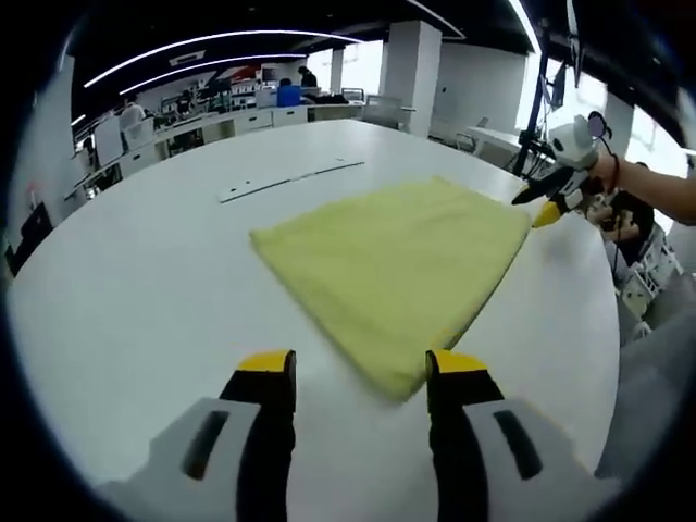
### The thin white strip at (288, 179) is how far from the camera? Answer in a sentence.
Its depth is about 36.0 cm.

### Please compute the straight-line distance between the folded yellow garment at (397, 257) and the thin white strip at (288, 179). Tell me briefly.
Roughly 24.6 cm.

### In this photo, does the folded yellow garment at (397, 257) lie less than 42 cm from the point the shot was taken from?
Yes

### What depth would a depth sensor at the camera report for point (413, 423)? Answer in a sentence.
I'd estimate 10.8 cm.

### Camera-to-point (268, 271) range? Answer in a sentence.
It's about 19.8 cm away.

